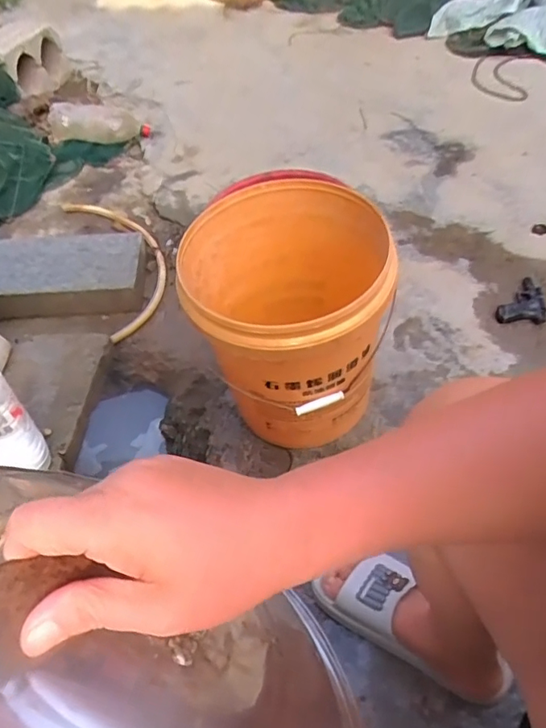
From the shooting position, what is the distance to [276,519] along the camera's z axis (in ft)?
0.802

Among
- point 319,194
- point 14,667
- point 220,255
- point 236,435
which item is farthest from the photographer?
point 236,435

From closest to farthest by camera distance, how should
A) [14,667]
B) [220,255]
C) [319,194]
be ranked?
[14,667], [319,194], [220,255]

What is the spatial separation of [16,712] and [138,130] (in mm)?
1809

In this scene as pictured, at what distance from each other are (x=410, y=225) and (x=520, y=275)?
1.079 ft

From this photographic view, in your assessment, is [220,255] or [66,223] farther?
[66,223]

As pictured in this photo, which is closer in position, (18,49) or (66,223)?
(66,223)

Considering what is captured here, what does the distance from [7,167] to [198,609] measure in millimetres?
1610

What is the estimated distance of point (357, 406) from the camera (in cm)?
93.2

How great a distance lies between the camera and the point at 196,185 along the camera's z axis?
5.210ft

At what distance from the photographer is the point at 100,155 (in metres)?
1.686

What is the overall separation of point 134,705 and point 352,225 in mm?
809

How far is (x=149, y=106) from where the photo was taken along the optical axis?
182.9cm

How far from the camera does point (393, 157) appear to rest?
1666 mm

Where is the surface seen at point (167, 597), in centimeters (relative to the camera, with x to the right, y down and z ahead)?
(-4.5, 10.0, 21.9)

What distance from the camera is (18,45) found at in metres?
1.725

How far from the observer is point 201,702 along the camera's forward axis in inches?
10.17

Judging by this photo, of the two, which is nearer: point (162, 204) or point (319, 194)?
point (319, 194)

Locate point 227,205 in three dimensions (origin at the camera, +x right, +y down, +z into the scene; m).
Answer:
(-0.072, -0.250, 0.811)

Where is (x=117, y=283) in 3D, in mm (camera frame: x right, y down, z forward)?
(-362, -187, 1197)

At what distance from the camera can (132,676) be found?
0.250 meters

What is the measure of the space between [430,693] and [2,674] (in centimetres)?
65.0

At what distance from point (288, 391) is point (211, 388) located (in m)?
0.333
